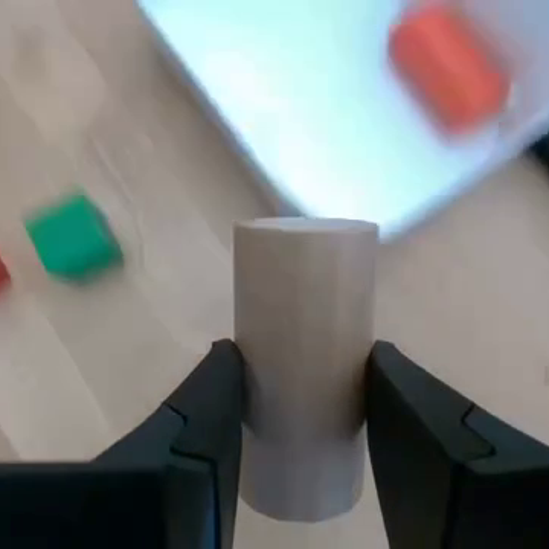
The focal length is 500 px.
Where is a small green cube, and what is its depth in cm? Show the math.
Position in the image: (69, 234)
Edges: (55, 204), (91, 276)
Size in pixels = √((91 − 55)² + (276 − 204)²) = 80 px
Physical size ≈ 3.7 cm
Distance from the camera = focal length × physical size ÷ size in pixels = 500 × 3.7 ÷ 80 = 23.1 cm
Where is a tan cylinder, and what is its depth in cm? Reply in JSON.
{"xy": [304, 258], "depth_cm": 8.9}
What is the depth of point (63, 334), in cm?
24.9
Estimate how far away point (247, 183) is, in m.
0.260
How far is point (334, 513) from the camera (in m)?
0.098
